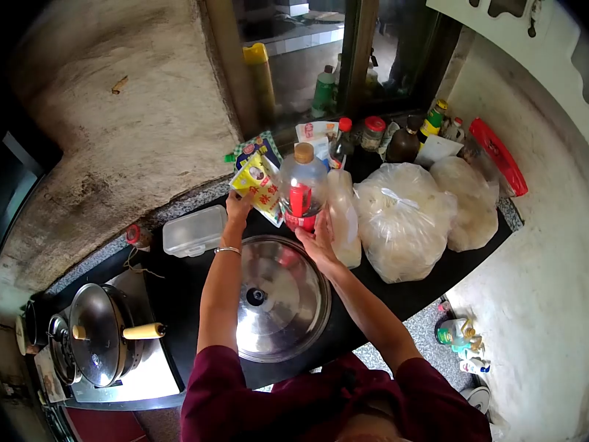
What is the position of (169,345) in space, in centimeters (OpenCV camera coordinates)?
(-37.8, 36.0, 52.0)

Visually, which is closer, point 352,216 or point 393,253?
point 393,253

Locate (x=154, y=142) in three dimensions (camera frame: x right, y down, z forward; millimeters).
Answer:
(-331, -191, 436)

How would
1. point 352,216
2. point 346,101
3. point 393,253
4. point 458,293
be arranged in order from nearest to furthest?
1. point 393,253
2. point 352,216
3. point 346,101
4. point 458,293

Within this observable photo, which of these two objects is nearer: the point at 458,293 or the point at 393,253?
the point at 393,253

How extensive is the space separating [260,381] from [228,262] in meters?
0.346

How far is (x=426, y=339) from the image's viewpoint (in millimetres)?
1141

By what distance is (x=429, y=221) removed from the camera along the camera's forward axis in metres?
0.428

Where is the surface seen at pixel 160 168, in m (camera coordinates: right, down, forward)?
(-0.358, -0.145, 0.517)

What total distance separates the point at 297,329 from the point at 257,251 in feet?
0.855

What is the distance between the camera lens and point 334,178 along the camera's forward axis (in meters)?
0.594

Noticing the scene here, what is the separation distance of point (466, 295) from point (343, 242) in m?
1.084

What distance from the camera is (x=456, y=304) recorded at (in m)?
1.102

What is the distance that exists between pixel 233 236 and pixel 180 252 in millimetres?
233

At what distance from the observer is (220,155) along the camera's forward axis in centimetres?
58.3

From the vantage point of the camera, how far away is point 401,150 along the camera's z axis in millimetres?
635

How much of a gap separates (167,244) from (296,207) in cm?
39.7

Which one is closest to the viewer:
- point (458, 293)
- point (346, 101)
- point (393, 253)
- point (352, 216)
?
point (393, 253)

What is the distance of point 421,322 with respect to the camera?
119.2 cm

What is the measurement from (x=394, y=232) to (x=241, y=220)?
33.3 centimetres

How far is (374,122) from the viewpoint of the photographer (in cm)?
61.9

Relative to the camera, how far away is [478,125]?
21.33 inches
